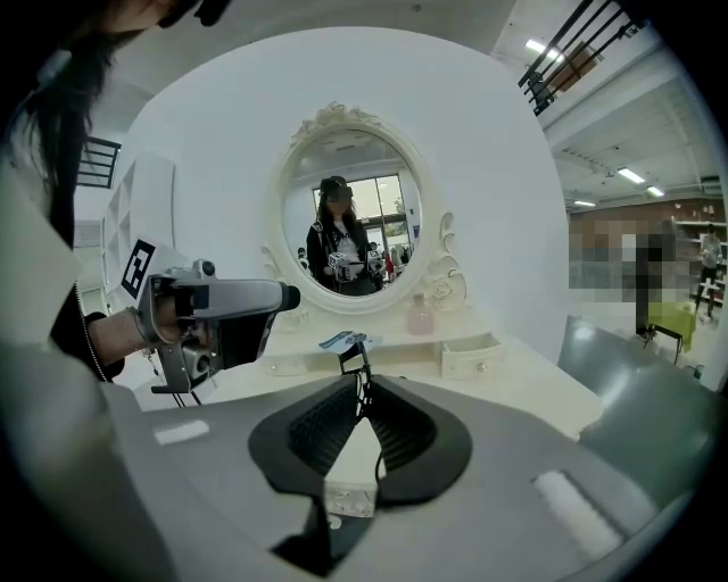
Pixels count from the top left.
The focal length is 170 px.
Give the depth of pixel x=468, y=337 relative to the camera. -> 15.1 inches
Pixel x=274, y=148 is how far from the camera? -> 18.7 inches
camera to the packet at x=339, y=340 distance pls -> 18.5 inches
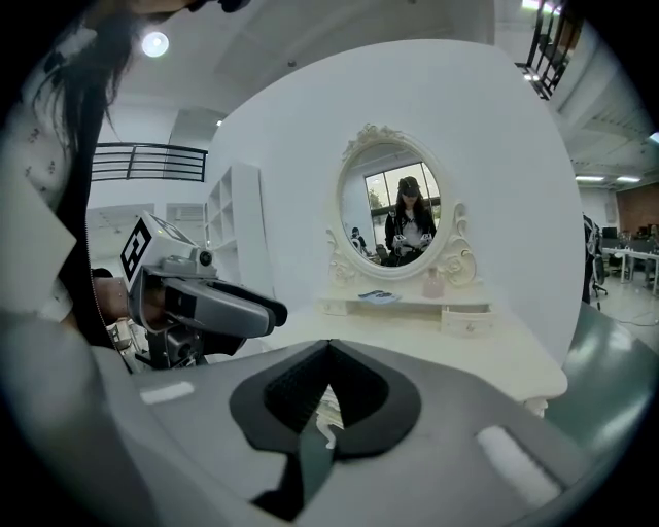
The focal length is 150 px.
Give the depth of the small shut drawer at x=466, y=320 relative to the camera. -> 13.3 inches
The blue packet at x=379, y=295 is how far from the camera? -> 23.2 inches
camera to the pink bottle at x=432, y=282 distance pls -> 18.8 inches
